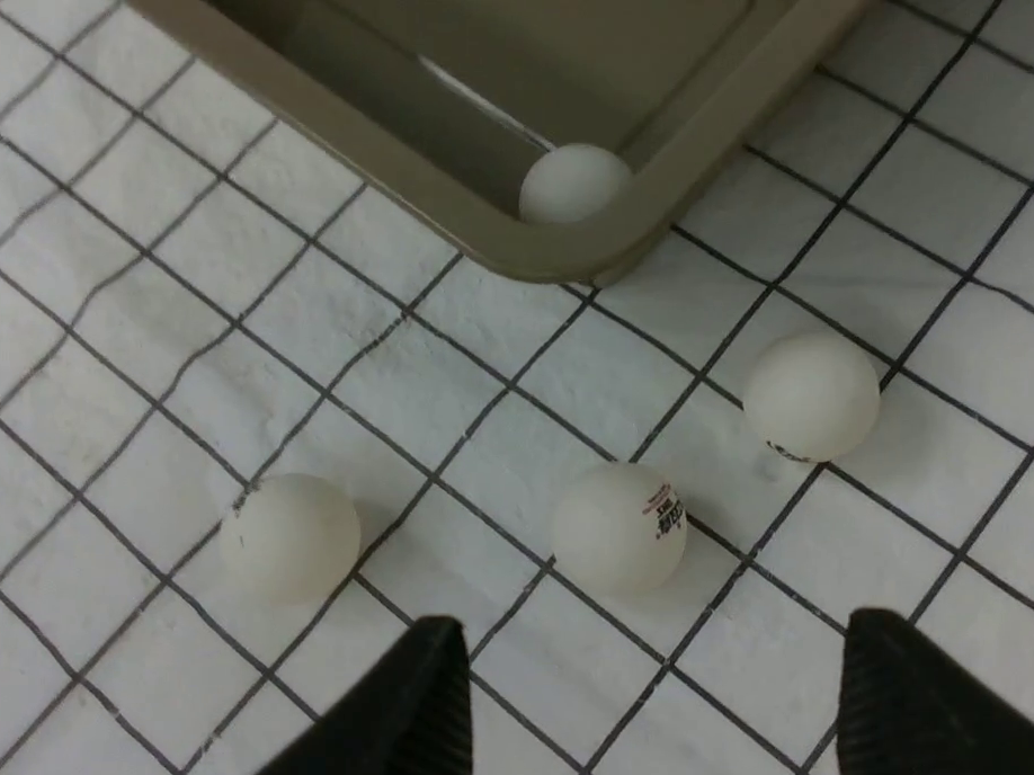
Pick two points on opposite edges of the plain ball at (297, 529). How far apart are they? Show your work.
Physical span ≈ 3.3 cm
Endpoints: (255, 594), (329, 482)
Span in the image = √((329 − 255)² + (594 − 482)²) = 134 px
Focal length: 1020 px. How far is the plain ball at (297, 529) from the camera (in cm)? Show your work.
Depth = focal length × physical span / span in the image = 1020 × 3.3 / 134 = 25.1 cm
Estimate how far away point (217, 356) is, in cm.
27.8
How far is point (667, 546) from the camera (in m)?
0.25
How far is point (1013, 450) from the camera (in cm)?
25.1
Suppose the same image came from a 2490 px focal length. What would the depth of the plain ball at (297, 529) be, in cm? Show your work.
Depth = focal length × physical span / span in the image = 2490 × 3.3 / 134 = 61.3 cm
